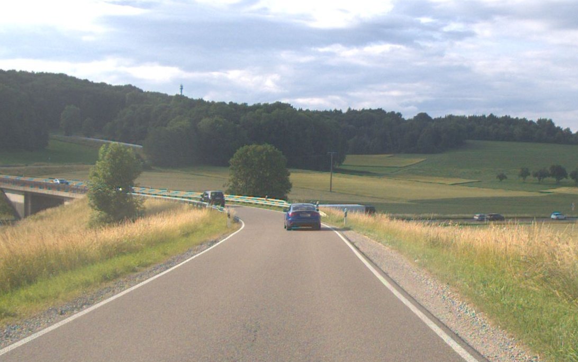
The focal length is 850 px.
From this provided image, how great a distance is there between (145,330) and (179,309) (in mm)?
2293

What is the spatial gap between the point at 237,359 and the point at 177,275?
1045 cm

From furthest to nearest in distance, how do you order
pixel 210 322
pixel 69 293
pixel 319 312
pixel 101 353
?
pixel 69 293 → pixel 319 312 → pixel 210 322 → pixel 101 353

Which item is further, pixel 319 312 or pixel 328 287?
pixel 328 287

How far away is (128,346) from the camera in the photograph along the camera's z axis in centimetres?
952

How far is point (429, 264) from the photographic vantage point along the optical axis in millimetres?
22467

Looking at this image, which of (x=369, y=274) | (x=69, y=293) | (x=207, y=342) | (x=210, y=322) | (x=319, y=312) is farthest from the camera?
(x=369, y=274)

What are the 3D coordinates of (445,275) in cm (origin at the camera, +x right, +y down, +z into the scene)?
(354, 204, 1908)

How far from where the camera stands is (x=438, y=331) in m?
10.7

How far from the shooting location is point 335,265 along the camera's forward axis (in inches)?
868

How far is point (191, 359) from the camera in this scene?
28.6ft

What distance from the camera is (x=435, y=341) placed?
998cm

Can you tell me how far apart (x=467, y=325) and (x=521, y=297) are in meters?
2.41

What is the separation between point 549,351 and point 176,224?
29.1 metres

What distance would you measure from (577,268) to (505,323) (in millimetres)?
3760

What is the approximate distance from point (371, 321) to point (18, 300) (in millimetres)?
5549

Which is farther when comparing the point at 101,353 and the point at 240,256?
the point at 240,256

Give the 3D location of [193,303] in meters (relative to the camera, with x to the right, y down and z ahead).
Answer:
(-1.54, 1.88, 13.82)

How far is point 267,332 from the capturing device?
34.6ft

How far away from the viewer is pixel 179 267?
21990mm

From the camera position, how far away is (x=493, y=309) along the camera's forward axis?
13.2 metres

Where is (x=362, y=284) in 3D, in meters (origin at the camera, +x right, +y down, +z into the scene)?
(1.49, 1.99, 17.18)

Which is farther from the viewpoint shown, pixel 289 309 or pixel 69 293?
pixel 69 293
